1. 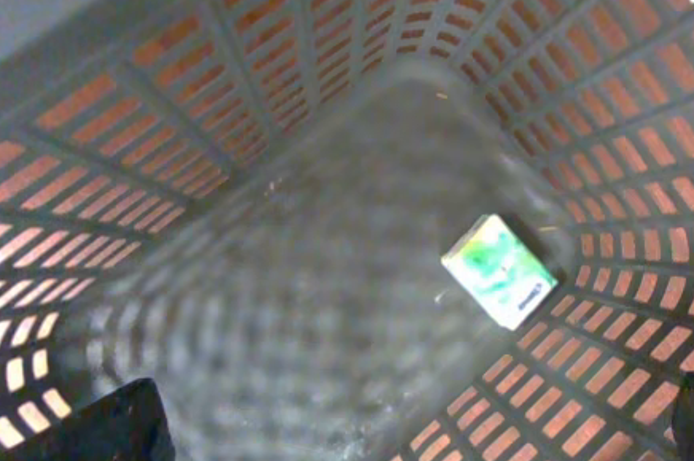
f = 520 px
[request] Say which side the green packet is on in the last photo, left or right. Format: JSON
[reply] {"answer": "right"}
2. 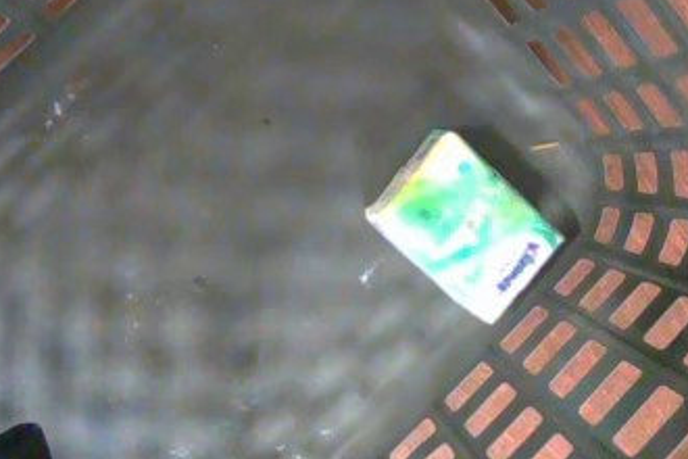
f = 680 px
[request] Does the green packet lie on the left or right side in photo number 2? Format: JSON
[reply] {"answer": "right"}
